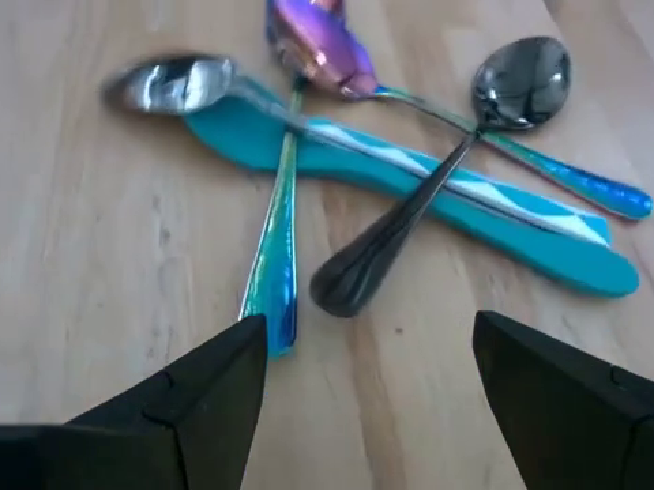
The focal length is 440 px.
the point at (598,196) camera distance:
18 centimetres
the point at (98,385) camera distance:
12 centimetres
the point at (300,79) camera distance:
18 centimetres
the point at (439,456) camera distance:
13 centimetres
